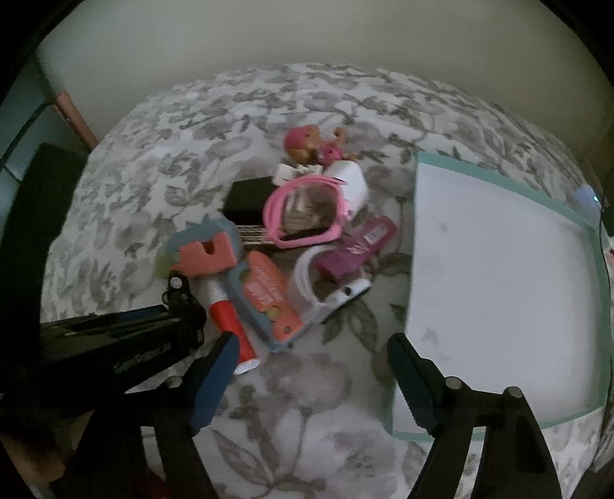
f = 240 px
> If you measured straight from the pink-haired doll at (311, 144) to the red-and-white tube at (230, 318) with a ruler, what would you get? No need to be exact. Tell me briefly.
It's about 17 centimeters.
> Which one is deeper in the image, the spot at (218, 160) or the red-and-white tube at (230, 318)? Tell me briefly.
The spot at (218, 160) sits farther back.
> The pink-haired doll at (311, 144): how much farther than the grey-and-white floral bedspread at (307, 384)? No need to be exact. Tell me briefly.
The gap is 5 centimeters.
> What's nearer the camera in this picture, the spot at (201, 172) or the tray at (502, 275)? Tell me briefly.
The tray at (502, 275), it seems.
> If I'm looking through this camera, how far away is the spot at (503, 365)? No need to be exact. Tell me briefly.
Somewhere near 13 centimeters.
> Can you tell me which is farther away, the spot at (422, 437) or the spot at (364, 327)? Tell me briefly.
The spot at (364, 327) lies farther out.
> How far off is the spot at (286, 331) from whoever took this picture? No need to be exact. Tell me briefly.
Maybe 15 centimeters.
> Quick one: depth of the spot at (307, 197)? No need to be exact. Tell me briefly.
Roughly 18 centimeters.
